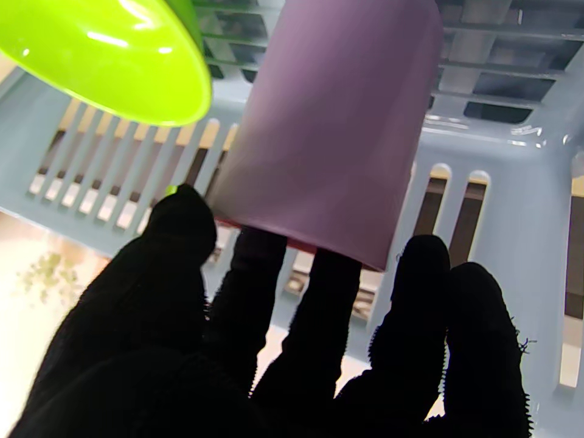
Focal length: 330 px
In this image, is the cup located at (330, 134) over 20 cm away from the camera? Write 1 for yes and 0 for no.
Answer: 0
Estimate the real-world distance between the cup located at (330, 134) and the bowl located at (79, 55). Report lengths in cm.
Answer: approximately 19.5 cm
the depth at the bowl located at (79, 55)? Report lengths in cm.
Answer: approximately 20.6 cm
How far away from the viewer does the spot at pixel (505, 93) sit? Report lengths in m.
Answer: approximately 0.167 m
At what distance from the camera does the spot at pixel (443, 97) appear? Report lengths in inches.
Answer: approximately 7.1 in
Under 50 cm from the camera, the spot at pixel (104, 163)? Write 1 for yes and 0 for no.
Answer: 1
